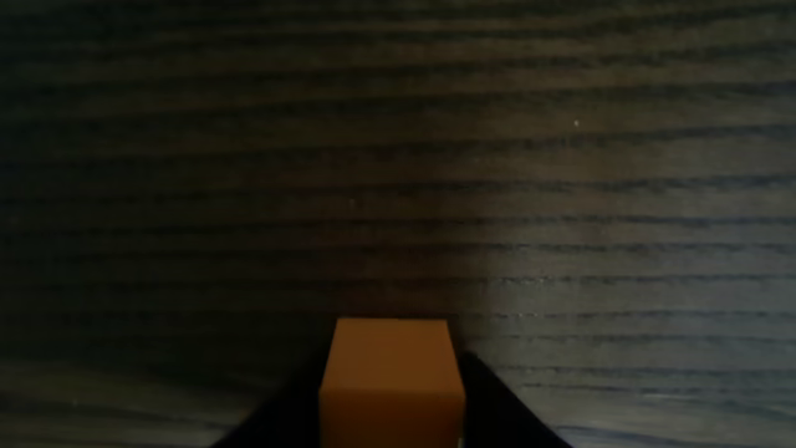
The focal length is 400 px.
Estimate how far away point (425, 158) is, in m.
0.088
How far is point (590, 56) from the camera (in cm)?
8.4
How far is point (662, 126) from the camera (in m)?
0.088
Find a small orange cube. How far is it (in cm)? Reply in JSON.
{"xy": [391, 387], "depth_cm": 7.0}
